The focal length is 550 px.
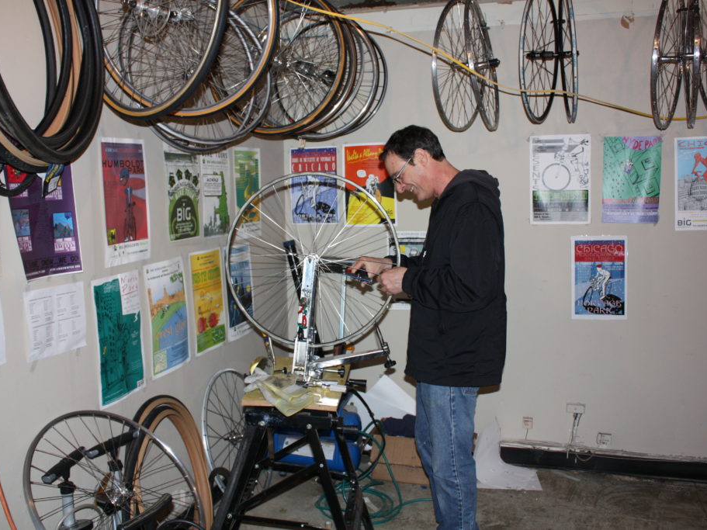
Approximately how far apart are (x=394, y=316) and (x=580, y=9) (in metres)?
1.87

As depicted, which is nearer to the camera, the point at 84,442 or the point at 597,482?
the point at 84,442

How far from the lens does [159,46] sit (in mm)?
2004

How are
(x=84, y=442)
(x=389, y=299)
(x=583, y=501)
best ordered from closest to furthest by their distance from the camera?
(x=84, y=442) < (x=389, y=299) < (x=583, y=501)

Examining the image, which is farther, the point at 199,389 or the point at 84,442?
the point at 199,389

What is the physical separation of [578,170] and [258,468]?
2155 millimetres

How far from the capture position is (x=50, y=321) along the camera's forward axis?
1.66 m

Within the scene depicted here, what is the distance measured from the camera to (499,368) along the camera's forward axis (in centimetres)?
199

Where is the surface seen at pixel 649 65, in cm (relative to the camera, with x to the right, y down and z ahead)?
(148, -100, 275)

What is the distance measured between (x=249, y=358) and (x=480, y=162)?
5.35 ft

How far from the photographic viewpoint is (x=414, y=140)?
203cm

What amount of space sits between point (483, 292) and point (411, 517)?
1.33 meters

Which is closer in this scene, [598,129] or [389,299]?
[389,299]

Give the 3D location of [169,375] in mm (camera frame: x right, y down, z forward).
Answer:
(-747, 451, 2243)

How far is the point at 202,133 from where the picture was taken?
8.06ft

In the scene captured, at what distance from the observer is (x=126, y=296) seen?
77.7 inches

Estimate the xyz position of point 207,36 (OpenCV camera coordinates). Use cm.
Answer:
(-53, -83, 200)

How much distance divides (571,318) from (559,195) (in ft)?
2.17

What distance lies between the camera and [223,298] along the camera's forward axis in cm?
263

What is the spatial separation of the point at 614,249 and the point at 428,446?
1.50 meters

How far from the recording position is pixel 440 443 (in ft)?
6.54

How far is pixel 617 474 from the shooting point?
296 cm

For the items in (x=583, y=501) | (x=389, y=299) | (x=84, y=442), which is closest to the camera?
(x=84, y=442)
